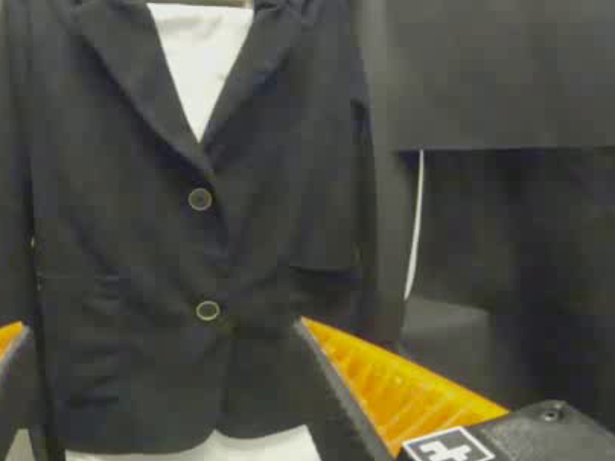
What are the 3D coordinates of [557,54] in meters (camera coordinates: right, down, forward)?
(0.430, -0.287, 0.672)

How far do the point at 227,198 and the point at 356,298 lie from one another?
202 mm

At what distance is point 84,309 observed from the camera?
40.5 cm

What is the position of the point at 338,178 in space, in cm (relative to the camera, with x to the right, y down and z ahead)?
(3.4, -6.2, 52.4)

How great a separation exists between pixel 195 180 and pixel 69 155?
11.9 centimetres

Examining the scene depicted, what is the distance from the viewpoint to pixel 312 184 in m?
0.510

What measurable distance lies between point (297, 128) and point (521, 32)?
0.527 m

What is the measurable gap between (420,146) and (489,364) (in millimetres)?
558

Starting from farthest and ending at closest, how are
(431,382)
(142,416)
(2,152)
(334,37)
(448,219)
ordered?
(448,219) > (334,37) > (142,416) > (2,152) > (431,382)

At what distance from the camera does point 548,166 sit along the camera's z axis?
782 millimetres

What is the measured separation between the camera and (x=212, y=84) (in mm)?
451

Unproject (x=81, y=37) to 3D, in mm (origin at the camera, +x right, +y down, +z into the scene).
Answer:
(-198, -198, 373)

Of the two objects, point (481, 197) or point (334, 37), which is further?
point (481, 197)

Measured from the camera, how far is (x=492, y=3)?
2.522ft

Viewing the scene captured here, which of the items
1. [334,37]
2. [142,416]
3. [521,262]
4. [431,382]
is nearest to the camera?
[431,382]

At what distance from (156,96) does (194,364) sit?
29.8 cm

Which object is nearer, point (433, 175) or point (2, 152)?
point (2, 152)

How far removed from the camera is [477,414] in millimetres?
106

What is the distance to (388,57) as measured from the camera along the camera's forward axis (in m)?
1.049

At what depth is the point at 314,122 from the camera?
0.500 metres

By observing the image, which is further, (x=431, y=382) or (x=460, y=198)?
(x=460, y=198)

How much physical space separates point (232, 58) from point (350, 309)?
333 mm

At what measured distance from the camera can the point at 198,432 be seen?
463 mm
